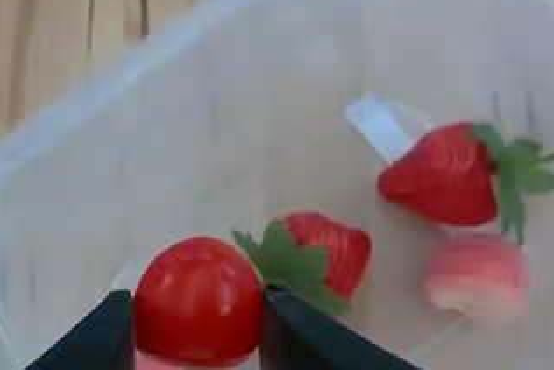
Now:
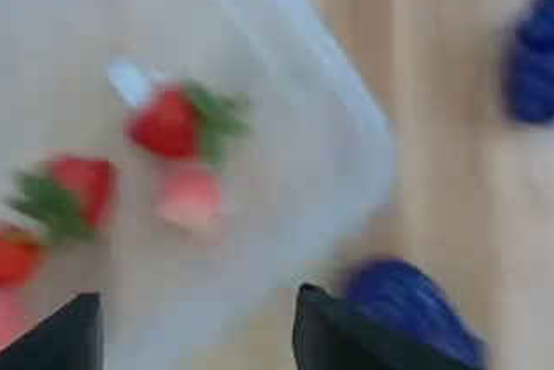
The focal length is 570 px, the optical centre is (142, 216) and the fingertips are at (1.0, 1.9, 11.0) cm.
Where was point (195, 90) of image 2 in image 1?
[481, 126]
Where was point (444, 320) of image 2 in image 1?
out of view
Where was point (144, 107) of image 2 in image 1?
[407, 151]
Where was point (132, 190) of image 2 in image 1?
[388, 269]
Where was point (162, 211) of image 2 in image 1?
[432, 294]
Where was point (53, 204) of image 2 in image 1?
[282, 266]
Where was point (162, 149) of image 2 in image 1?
[433, 210]
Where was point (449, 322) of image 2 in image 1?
out of view
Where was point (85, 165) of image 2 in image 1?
[326, 225]
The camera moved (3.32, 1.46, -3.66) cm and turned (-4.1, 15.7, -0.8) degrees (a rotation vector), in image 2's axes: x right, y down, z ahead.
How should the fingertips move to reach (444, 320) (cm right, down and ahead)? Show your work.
In image 1: out of view, so can't triangulate
Depth by eye ≈ 22.4 cm
Right of the camera = (x - centre x) * depth / focal length = (444 - 142) * 22.4 / 570 = 11.9 cm
Down from the camera = (y - centre y) * depth / focal length = (320 - 216) * 22.4 / 570 = 4.1 cm
From the fingertips = (right, down, depth) - fingertips = (11.9, 4.1, 22.4) - (1.0, 1.9, 11.0) = (10.9, 2.2, 11.4) cm
Between the fingers? no
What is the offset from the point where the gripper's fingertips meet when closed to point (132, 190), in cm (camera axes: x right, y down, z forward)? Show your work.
In image 1: (388, 269)
Lens distortion: small
Without the rotation = (388, 269) rotated by (4.1, -15.7, 0.8) degrees = (217, 228)
Disparity in x = 217 - 132 = 85 px
Pixels from centre = 217 - 142 = 75 px
Depth = (focal length * move right - pixels from centre * move ahead) / disparity = (570 * 3.32 - 75 * (-3.66)) / 85 = (1892.4 - (-274.5)) / 85 = 2166.9 / 85 = 25.5 cm
Right of the camera = (x - centre x) * depth / focal length = (132 - 142) * 25.5 / 570 = -0.4 cm
Down from the camera = (y - centre y) * depth / focal length = (190 - 216) * 25.5 / 570 = -1.2 cm
From the fingertips = (right, down, depth) - fingertips = (-0.4, -1.2, 25.5) - (1.0, 1.9, 11.0) = (-1.4, -3.1, 14.5) cm
Between the fingers? no
